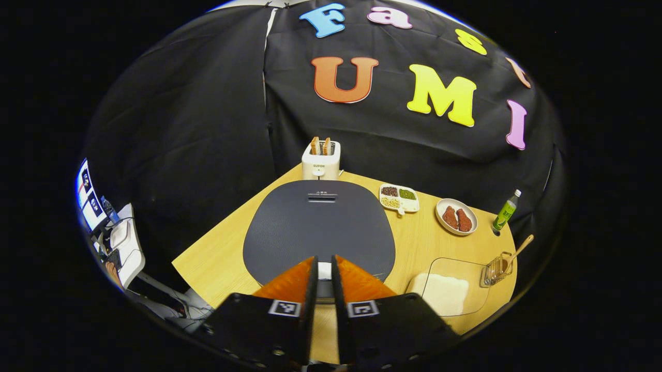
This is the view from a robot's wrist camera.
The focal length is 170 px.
Query: Where along the depth axis is point (403, 143), counting from the camera?
Result: approx. 65.8 cm
Query: Which is nearer to us in this shot, point (215, 177) or point (457, 230)?
Result: point (457, 230)
Query: how far is point (403, 143) from point (396, 202) in real life
Result: approx. 32.8 cm
Query: Which is the more distant of point (396, 202) and point (210, 275)?
Result: point (396, 202)
Query: Find the depth of point (309, 266).
Result: approx. 12.5 cm
Query: What's the depth of point (235, 157) in this frame?
Result: approx. 72.8 cm
